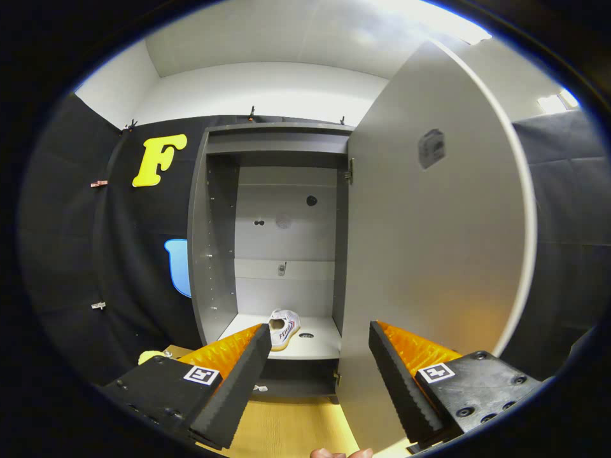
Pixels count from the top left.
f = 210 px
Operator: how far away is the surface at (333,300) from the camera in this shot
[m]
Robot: 0.671 meters
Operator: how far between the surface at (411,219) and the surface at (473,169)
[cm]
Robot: 10.1 centimeters
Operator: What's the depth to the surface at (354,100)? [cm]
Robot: 95.9 centimeters
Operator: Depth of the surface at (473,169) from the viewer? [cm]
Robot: 11.2 centimeters
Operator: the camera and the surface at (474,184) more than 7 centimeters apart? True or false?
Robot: True
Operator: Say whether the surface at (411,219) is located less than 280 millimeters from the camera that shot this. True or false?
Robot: True
